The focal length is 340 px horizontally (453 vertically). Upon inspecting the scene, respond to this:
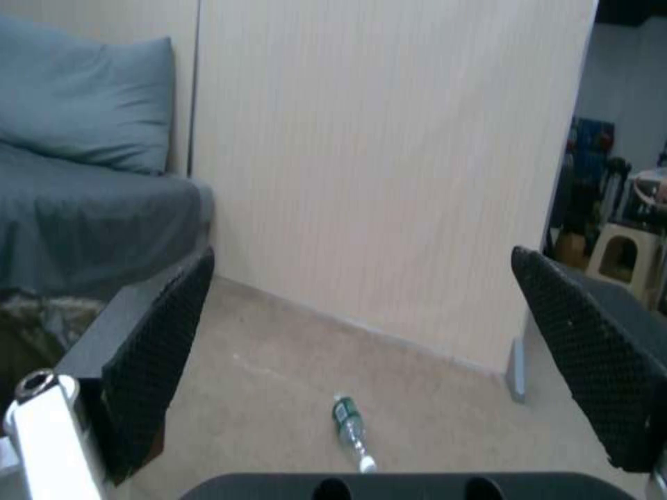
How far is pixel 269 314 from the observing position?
1211 millimetres

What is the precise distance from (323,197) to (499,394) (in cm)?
74.8

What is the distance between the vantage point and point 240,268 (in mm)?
1393

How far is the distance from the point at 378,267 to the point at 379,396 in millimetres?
403

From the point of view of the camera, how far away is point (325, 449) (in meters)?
0.699

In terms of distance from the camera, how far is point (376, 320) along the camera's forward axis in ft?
4.100

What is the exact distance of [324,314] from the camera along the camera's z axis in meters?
1.284

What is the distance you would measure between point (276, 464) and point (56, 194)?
68.8 centimetres

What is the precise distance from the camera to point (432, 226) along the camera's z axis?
1.136 meters

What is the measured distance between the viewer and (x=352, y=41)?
111.9cm

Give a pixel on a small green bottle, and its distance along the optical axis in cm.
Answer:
(351, 427), 69.8 cm

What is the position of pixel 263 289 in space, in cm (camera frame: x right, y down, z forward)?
(-28.8, 11.6, 137.3)

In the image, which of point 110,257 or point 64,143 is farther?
point 64,143

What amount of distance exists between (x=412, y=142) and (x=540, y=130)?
14.64 inches

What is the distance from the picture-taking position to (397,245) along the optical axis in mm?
1183

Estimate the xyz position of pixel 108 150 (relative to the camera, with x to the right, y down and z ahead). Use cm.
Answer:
(-78.3, -26.4, 116.6)

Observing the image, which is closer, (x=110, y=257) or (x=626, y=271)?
(x=110, y=257)
